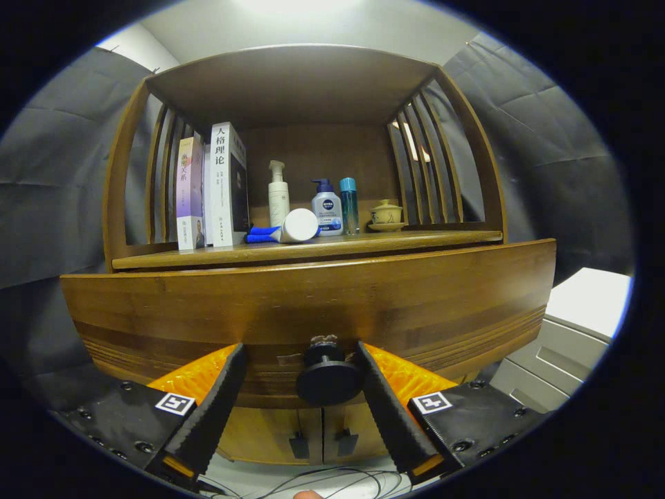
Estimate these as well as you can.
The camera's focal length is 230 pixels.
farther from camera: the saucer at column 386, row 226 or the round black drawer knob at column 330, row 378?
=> The saucer, by depth.
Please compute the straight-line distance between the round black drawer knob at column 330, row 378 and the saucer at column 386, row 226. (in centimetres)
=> approx 40.3 centimetres
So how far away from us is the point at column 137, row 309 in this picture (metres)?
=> About 0.128 metres from the camera.
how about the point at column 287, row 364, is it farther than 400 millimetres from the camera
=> Nope.
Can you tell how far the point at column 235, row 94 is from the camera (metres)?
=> Roughly 0.335 metres.
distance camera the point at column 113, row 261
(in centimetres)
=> About 18.6 centimetres from the camera.
